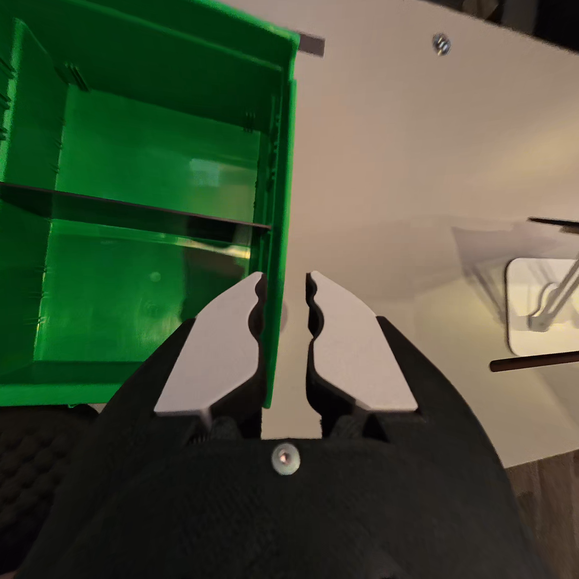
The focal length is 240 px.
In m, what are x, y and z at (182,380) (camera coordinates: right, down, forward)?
(-0.031, 0.027, 0.071)

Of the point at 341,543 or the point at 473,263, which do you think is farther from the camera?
the point at 473,263

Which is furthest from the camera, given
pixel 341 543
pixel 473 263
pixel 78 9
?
pixel 473 263

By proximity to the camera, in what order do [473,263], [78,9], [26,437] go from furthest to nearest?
[473,263]
[26,437]
[78,9]

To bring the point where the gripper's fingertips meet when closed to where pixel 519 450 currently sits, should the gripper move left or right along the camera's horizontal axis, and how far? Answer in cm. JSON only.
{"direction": "right", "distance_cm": 38.6}

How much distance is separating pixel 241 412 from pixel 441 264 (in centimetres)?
40.6

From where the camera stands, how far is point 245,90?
228 mm

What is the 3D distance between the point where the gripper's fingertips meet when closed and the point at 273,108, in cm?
18.7

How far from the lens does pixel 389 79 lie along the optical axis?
0.328 metres

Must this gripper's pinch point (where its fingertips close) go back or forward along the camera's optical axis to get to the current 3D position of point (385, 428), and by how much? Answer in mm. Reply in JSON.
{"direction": "back", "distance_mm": 86}

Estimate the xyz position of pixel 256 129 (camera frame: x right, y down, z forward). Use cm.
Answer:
(-3.8, -18.1, 27.4)

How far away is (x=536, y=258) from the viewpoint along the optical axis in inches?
17.01

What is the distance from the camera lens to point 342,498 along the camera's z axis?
0.147 ft

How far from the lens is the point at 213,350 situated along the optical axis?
0.080 m

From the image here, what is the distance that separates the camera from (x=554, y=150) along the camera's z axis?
1.496 feet

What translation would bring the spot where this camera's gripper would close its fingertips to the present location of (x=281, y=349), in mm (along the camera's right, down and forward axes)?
(-8, 76, 133)

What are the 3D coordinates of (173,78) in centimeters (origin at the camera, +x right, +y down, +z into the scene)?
(-10.5, -19.1, 22.0)

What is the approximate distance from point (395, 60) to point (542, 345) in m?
0.517

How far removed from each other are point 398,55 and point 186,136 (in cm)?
31.2

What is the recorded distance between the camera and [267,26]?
0.592 ft

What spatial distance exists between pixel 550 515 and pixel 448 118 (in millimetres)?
2168

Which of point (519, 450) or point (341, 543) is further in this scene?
point (519, 450)

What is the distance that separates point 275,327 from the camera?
6.83 inches

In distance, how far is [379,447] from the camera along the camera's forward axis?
0.171 ft

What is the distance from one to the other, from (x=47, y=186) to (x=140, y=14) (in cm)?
15.6

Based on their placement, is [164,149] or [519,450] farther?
[519,450]

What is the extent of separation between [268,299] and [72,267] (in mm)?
192
